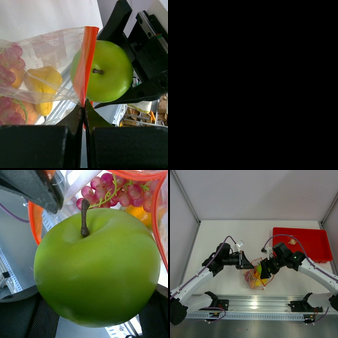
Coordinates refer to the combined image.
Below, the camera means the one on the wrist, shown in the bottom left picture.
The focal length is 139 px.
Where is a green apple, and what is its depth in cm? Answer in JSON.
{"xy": [98, 266], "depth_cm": 7.2}
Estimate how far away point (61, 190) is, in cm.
10.7
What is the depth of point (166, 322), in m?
0.077
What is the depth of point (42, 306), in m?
0.090
